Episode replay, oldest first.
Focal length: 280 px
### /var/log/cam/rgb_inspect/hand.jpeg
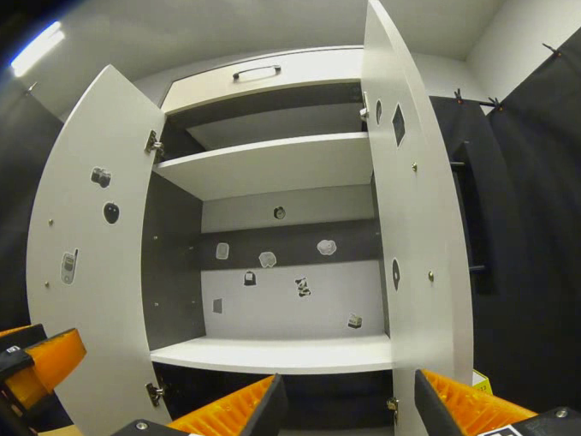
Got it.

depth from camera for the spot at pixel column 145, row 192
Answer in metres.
0.536 m
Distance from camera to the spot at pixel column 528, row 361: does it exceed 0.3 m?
Yes
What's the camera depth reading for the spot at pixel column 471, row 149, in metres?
0.870 m
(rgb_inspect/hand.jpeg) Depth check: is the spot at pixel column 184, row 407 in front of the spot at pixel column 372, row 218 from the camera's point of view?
Yes
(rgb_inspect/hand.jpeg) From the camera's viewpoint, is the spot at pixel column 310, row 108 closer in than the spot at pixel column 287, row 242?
Yes
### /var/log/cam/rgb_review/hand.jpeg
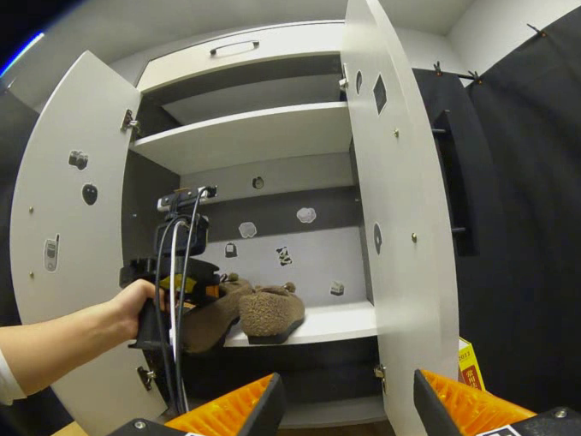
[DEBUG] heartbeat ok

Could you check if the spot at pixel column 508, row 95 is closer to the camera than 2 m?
Yes
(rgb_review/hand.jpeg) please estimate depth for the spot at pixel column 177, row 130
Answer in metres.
0.518 m
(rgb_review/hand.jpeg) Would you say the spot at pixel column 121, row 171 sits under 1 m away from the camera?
Yes
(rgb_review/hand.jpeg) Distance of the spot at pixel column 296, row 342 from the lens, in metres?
0.406 m
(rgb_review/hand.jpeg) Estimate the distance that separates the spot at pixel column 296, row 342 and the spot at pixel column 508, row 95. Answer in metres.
1.176 m
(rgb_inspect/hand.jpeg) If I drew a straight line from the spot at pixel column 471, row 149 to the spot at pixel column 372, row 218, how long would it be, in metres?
0.590 m
